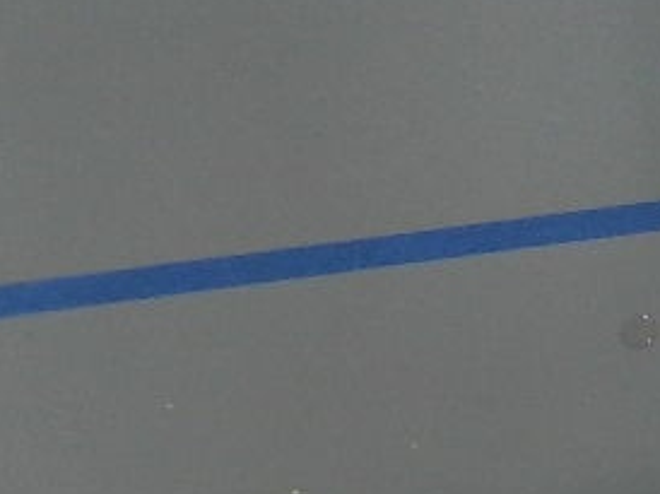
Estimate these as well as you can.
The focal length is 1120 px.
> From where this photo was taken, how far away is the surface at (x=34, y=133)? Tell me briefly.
In camera coordinates, the surface at (x=34, y=133) has a depth of 38.9 centimetres.
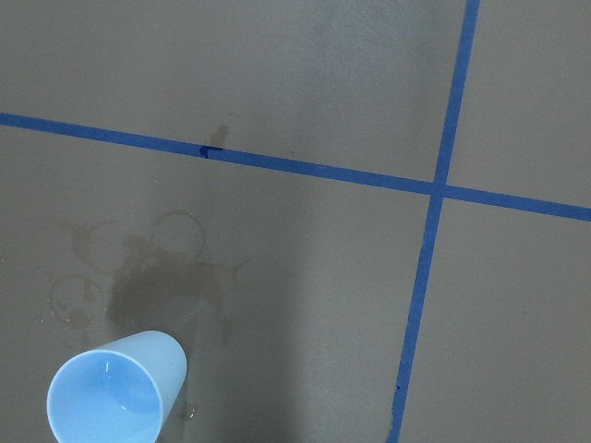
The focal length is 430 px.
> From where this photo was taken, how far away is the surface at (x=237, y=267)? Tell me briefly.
In camera coordinates, the surface at (x=237, y=267) has a depth of 34.8 centimetres.
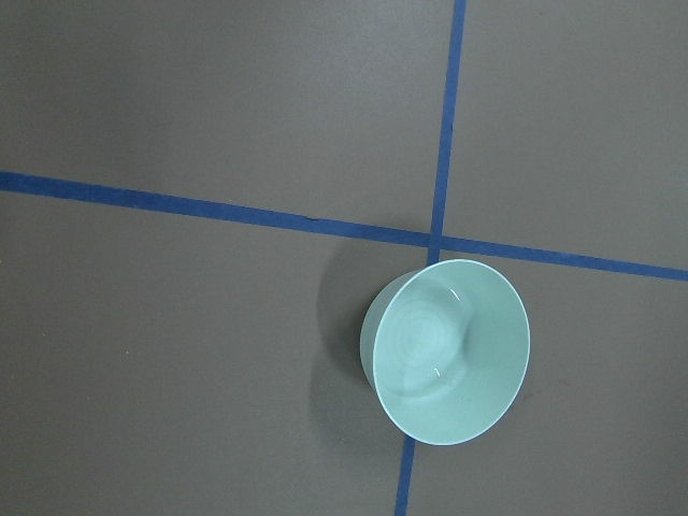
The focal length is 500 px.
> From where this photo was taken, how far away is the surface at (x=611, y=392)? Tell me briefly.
In camera coordinates, the surface at (x=611, y=392) has a depth of 43.3 centimetres.
